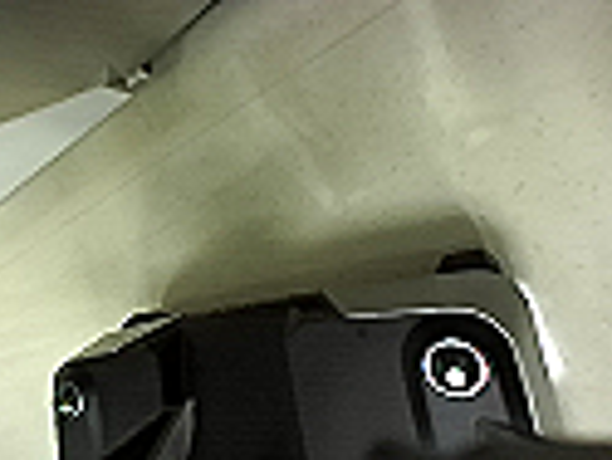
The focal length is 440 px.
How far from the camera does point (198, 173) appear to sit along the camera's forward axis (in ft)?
2.945

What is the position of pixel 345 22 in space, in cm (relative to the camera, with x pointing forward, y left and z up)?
(77.8, -6.7, 36.2)

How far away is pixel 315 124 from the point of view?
80.5 centimetres

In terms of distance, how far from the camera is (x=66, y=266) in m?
1.071

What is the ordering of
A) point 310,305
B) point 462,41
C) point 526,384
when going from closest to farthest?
1. point 526,384
2. point 310,305
3. point 462,41

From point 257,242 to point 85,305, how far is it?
1.683 ft

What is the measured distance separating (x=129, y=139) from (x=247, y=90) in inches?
12.18

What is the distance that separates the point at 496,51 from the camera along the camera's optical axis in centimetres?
69.9

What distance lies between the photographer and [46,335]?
1.122 metres

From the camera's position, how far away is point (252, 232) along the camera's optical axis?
2.819ft

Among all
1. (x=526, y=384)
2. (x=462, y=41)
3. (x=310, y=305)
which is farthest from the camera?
(x=462, y=41)

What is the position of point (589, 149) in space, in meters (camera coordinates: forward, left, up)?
(0.655, -0.391, 0.113)

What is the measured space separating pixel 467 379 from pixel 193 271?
621mm

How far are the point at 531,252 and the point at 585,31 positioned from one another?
12.50 inches

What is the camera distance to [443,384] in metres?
0.440

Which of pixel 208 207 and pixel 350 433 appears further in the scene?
pixel 208 207

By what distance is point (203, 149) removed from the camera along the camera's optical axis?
2.917ft

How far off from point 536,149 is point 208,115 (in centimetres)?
58.0

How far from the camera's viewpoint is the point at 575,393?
2.181 ft

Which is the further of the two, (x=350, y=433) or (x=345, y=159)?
(x=345, y=159)

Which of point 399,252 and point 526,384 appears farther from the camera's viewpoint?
point 399,252

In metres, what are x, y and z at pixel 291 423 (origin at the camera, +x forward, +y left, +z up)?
(0.540, 0.019, -0.236)

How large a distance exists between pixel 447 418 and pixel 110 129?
0.897 meters
